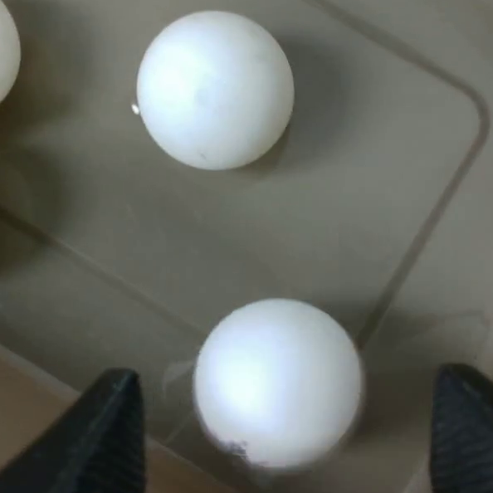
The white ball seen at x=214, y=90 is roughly 0.039 m across.
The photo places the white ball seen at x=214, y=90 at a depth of 0.183 m.
